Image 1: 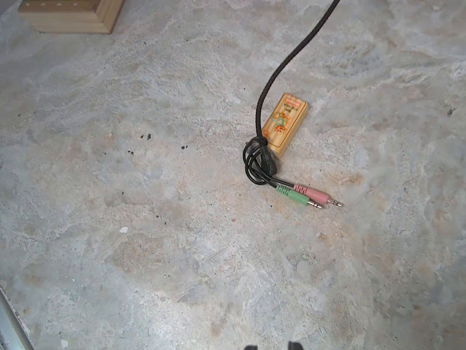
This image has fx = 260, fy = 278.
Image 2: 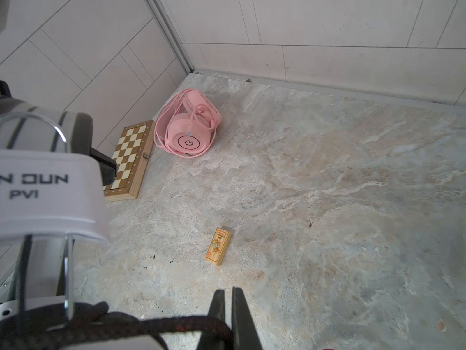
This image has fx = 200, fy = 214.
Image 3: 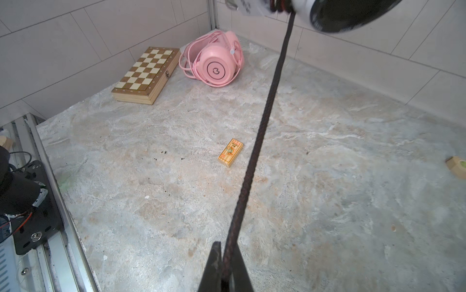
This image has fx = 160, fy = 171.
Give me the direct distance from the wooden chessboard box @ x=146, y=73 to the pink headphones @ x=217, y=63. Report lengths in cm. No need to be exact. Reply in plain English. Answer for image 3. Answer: 23 centimetres or so.
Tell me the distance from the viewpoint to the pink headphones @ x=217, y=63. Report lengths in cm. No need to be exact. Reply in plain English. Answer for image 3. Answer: 43 centimetres from the camera.
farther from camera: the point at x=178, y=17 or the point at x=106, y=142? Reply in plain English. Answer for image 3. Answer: Probably the point at x=178, y=17.
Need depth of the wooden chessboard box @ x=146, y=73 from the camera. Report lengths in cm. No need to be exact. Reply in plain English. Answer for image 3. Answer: It's about 51 centimetres away.
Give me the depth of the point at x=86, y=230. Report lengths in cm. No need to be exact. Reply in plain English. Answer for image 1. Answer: About 30 centimetres from the camera.
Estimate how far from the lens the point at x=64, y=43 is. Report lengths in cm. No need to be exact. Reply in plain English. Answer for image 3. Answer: The camera is 47 centimetres from the point at x=64, y=43.
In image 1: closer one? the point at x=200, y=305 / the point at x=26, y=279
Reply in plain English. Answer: The point at x=200, y=305 is the nearer one.
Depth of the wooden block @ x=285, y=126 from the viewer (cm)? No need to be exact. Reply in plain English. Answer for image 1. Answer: Somewhere near 27 centimetres.
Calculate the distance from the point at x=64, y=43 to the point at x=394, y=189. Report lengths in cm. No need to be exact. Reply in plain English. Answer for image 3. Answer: My estimate is 87 centimetres.
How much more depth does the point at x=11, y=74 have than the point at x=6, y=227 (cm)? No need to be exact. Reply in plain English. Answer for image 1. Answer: 10 centimetres.
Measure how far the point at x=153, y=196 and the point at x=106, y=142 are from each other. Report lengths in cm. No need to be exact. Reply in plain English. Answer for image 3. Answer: Somewhere around 21 centimetres.
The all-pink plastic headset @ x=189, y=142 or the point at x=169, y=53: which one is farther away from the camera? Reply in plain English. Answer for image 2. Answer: The point at x=169, y=53 sits farther back.
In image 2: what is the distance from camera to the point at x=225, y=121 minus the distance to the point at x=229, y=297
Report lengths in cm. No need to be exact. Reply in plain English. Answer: Roughly 22 centimetres farther from the camera.
